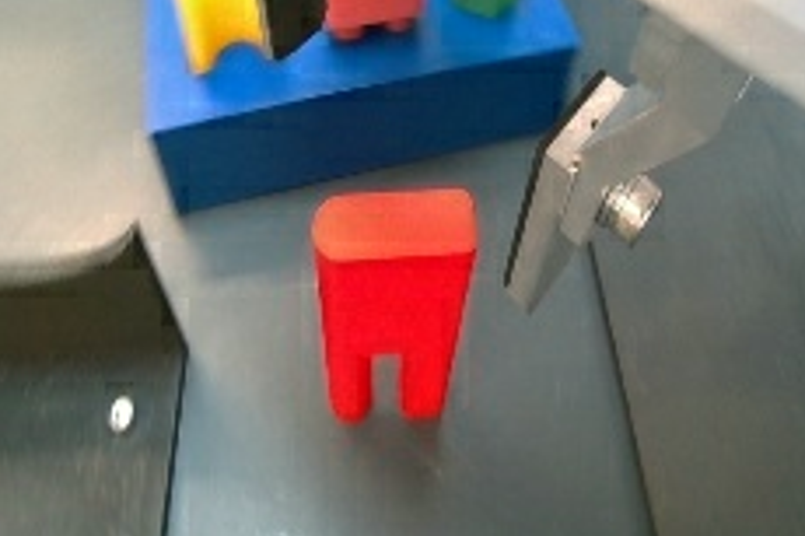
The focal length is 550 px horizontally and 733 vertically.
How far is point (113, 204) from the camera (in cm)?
30.6
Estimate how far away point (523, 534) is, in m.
0.231
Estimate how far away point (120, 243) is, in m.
0.208
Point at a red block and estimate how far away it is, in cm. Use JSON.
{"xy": [393, 268], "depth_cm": 17.4}
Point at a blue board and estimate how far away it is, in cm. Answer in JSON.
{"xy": [246, 127], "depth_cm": 27.6}
